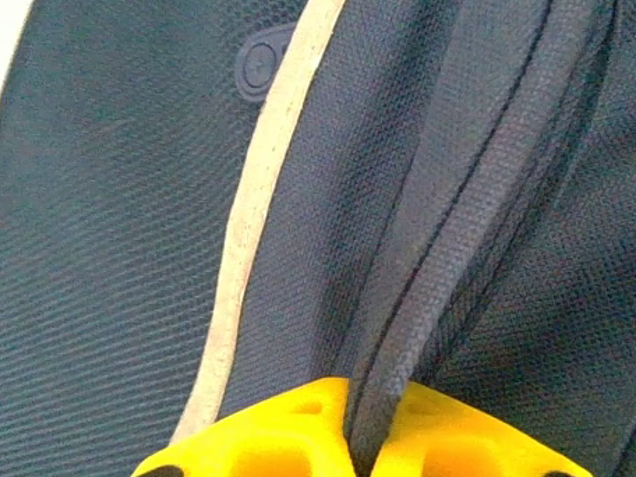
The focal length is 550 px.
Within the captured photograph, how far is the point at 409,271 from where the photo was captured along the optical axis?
7.1 centimetres

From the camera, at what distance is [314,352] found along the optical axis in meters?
0.109

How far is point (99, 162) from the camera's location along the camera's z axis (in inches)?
5.38

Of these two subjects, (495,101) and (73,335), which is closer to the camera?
(495,101)

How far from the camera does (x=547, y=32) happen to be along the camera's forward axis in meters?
0.071

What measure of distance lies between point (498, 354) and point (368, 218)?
35 millimetres

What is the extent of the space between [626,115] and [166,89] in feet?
0.322

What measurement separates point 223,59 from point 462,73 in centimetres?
6.1

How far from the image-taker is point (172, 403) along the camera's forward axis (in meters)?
0.129

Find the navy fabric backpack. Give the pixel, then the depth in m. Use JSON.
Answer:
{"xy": [94, 258], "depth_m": 0.136}

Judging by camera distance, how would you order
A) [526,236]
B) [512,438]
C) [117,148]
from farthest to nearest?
[117,148] > [526,236] > [512,438]

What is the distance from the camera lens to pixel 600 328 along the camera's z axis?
0.309 feet

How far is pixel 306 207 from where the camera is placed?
108 mm

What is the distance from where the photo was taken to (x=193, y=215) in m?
0.126

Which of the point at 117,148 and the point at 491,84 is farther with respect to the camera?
the point at 117,148

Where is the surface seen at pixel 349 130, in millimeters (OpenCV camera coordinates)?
(6, -20, 102)

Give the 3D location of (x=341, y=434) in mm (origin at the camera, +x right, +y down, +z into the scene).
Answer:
(3, 26, 72)

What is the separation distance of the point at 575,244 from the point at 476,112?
3.6 centimetres
